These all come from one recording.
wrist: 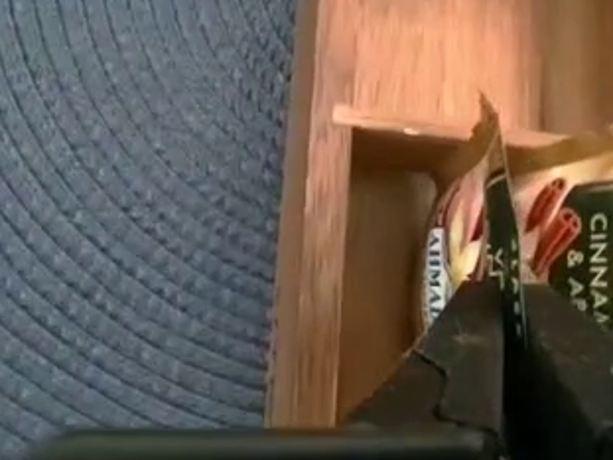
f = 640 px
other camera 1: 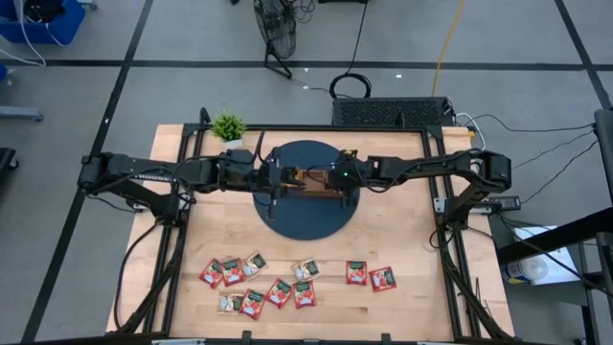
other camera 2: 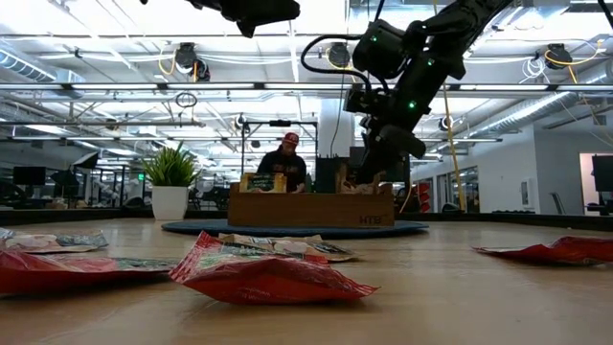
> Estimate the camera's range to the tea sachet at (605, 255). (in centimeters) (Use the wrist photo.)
Approximately 10.5 cm.
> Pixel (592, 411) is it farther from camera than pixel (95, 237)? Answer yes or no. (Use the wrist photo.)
No.
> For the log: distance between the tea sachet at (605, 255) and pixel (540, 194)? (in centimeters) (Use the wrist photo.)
Approximately 1.7 cm.
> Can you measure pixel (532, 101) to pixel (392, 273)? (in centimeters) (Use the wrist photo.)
Approximately 6.4 cm.
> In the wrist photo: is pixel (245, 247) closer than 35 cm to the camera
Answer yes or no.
Yes.
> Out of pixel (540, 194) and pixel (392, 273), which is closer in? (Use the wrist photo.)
Pixel (540, 194).
